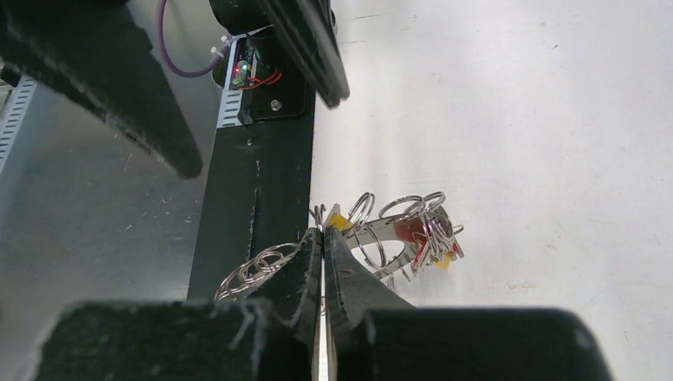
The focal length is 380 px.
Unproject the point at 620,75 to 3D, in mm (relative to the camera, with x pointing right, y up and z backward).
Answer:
(292, 118, -389)

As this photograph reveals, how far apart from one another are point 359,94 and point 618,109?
0.869 feet

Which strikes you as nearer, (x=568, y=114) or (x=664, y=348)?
(x=664, y=348)

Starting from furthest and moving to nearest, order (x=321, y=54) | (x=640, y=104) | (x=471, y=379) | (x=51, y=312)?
(x=51, y=312), (x=640, y=104), (x=321, y=54), (x=471, y=379)

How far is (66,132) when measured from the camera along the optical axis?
52.0cm

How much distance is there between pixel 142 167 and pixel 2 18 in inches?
15.77

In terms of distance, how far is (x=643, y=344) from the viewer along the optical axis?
0.977ft

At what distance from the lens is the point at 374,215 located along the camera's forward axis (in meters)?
0.384

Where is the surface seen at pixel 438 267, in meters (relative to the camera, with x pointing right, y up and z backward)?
(0.095, -0.072, -0.351)

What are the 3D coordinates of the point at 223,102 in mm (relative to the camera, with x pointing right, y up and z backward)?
(-148, 115, -485)

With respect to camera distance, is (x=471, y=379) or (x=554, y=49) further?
(x=554, y=49)

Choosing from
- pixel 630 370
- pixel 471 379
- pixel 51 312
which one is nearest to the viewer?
pixel 471 379

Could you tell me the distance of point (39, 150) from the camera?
0.517 m

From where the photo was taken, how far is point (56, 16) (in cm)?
11.3

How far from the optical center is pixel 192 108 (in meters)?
0.492

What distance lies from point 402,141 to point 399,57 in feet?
0.379

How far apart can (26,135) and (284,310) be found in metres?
0.651

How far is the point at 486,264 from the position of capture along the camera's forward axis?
0.344 metres

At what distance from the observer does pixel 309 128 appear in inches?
17.34

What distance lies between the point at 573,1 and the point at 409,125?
24.4 centimetres

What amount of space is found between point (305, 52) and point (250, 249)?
312 mm

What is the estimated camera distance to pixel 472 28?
45.0cm

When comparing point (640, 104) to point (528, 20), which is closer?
point (640, 104)
